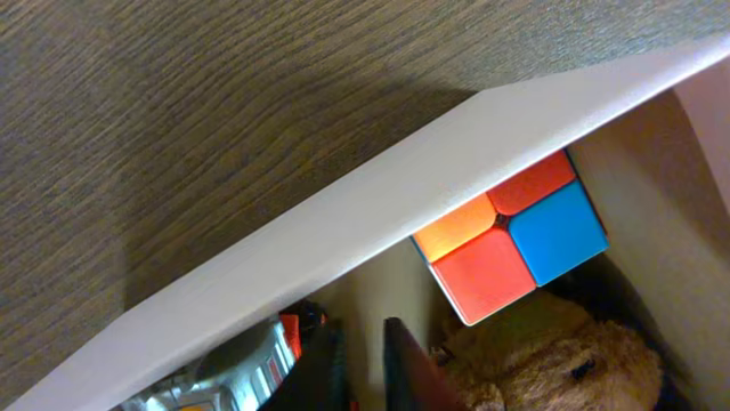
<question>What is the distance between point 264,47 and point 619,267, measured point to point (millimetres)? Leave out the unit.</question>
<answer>146</answer>
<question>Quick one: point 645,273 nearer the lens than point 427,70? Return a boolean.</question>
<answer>true</answer>
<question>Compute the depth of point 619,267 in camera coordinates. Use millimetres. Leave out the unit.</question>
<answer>112</answer>
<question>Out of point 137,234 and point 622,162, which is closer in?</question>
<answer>point 622,162</answer>
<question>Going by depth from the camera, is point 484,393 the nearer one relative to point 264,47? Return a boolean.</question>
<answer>true</answer>
